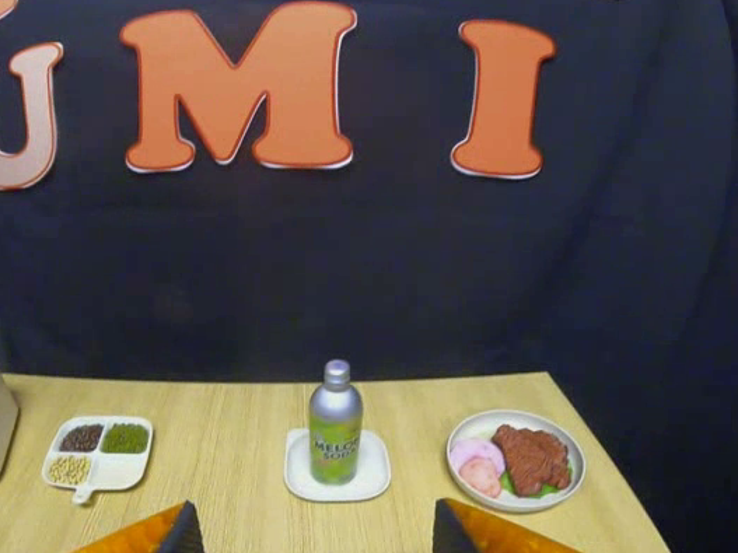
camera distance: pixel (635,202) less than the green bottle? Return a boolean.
False
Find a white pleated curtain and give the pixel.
Not in the image
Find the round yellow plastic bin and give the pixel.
Round yellow plastic bin not found
